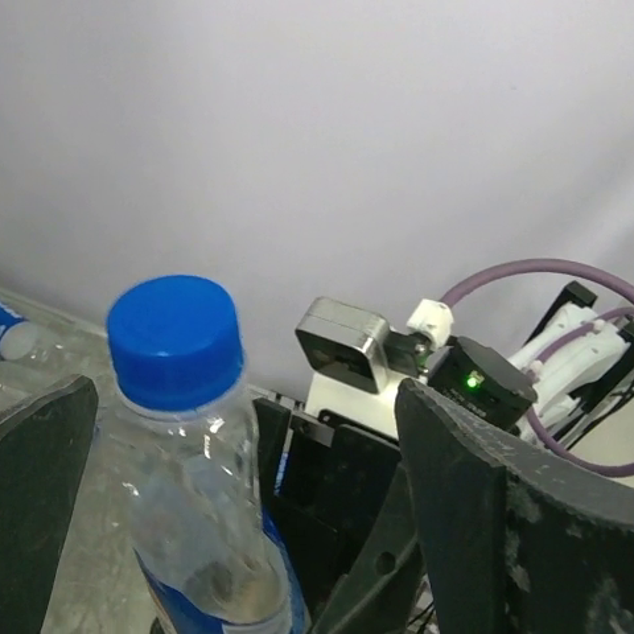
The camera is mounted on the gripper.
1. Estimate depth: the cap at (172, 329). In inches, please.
The camera is 4.7 inches from the cap at (172, 329).
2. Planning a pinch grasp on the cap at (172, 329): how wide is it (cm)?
Just about 2.7 centimetres.
